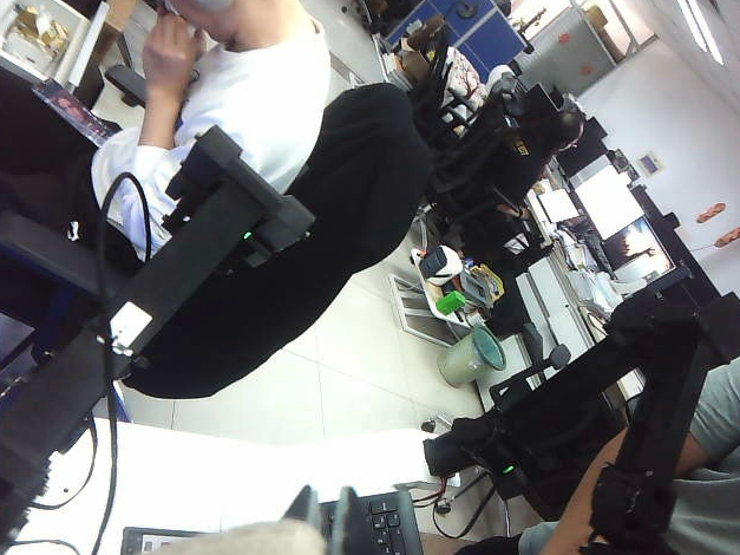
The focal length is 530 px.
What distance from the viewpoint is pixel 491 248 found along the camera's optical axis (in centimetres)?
335.1

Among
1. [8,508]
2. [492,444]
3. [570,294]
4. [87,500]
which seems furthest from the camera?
[570,294]

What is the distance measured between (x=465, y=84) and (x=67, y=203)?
3161 millimetres

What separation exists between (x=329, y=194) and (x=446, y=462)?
0.491m

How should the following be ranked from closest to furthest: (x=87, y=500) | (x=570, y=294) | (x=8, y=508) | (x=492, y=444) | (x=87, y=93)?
(x=8, y=508)
(x=87, y=500)
(x=492, y=444)
(x=87, y=93)
(x=570, y=294)

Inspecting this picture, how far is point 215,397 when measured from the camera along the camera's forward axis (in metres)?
1.777

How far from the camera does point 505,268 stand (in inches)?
129.26

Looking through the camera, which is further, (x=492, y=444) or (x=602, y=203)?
(x=602, y=203)

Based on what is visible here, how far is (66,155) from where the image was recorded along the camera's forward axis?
110.2cm

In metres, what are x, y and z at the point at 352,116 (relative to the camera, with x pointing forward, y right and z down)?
(1.012, -0.033, -0.303)

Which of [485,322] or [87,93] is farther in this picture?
[485,322]

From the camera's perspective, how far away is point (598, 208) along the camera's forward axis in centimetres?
355.3

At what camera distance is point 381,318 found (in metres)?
2.838

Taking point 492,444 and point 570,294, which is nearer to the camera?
point 492,444

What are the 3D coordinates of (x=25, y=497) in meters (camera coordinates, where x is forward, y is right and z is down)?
(0.280, -0.178, 0.114)

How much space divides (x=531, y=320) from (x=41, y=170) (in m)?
2.505

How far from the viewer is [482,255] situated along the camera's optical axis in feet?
11.077

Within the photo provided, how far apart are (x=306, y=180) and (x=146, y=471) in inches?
21.91

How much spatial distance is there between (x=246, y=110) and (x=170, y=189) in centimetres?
39.4

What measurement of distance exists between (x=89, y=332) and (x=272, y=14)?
60.5 cm

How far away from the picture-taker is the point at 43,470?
28.8 cm

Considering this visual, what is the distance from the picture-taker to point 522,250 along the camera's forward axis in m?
3.283

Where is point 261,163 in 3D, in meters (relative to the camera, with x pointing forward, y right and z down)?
(0.766, -0.154, -0.162)
